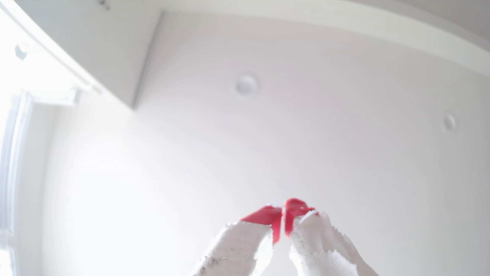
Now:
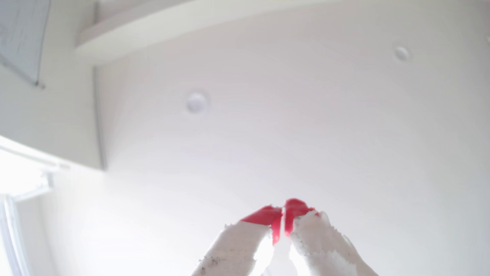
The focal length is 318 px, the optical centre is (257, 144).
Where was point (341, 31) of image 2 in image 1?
[403, 77]
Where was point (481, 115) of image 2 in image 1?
out of view
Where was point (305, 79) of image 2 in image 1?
[353, 107]
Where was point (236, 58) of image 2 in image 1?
[299, 61]
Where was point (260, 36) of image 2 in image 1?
[329, 50]
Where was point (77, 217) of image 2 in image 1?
[86, 141]
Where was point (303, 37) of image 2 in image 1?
[367, 68]
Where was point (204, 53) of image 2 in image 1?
[272, 43]
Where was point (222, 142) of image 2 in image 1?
[254, 131]
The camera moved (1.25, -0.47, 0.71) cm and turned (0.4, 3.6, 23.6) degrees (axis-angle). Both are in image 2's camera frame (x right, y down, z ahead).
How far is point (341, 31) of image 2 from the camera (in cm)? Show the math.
Same point in image 1: (403, 77)
Lens distortion: too large to triangulate
Depth by eye ≈ 49.7 cm
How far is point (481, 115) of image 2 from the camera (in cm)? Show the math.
Same point in image 1: out of view, so can't triangulate
Depth by eye ≈ 45.2 cm
